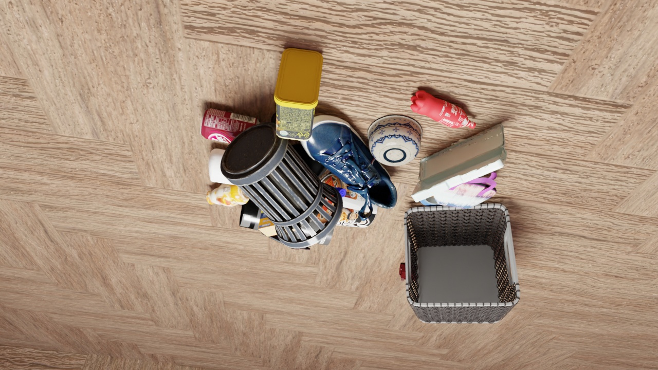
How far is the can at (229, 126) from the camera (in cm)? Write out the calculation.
Edges: (204, 112), (258, 123)
Actual span ≈ 11.4 cm
Apparent span = sqrt((258 - 204)^2 + (123 - 112)^2) = 55 px
Focal length ≈ 470 px
Depth = focal length * actual span / apparent span = 470 * 11.4 / 55 = 97.4 cm
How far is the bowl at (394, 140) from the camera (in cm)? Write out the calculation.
Edges: (367, 136), (422, 136)
Actual span ≈ 11.3 cm
Apparent span = 422 - 367 = 55 px
Depth = focal length * actual span / apparent span = 470 * 11.3 / 55 = 96.6 cm
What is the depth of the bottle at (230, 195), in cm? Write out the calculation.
Edges: (207, 193), (249, 198)
Actual span ≈ 10.5 cm
Apparent span = sqrt((249 - 207)^2 + (198 - 193)^2) = 42 px
Depth = focal length * actual span / apparent span = 470 * 10.5 / 42 = 117.5 cm
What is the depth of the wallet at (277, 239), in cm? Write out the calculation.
Edges: (271, 236), (309, 249)
Actual span ≈ 11.1 cm
Apparent span = sqrt((309 - 271)^2 + (249 - 236)^2) = 40 px
Depth = focal length * actual span / apparent span = 470 * 11.1 / 40 = 130.4 cm
